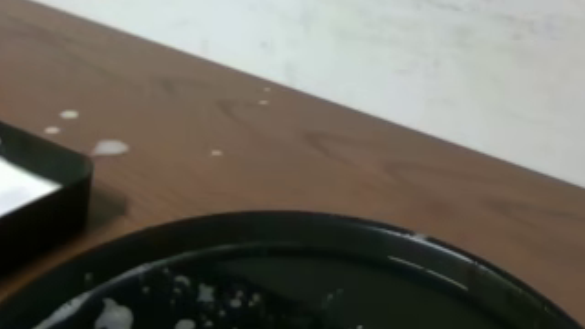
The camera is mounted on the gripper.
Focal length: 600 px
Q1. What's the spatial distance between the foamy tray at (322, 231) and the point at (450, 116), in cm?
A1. 26.7

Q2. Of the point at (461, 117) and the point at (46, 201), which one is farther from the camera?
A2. point at (461, 117)

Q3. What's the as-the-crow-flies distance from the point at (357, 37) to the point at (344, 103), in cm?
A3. 7.8

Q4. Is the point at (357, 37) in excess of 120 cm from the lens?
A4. no

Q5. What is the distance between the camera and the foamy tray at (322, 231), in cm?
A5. 42.6

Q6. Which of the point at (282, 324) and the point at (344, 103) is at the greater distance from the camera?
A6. point at (344, 103)

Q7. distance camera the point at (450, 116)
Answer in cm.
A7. 62.6

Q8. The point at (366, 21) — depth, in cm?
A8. 64.3

